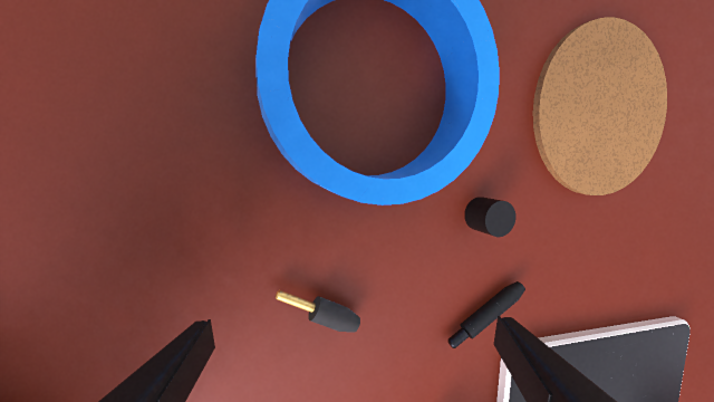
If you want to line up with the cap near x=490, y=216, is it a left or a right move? Right.
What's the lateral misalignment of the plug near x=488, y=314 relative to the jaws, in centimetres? Right: 6.9 cm.
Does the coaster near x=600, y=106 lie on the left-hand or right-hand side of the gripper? Right.
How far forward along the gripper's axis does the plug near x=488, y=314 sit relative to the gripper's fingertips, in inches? 1.9 in.
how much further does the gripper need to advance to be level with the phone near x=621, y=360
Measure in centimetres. 7.0 cm.
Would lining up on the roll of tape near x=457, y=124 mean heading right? Yes.
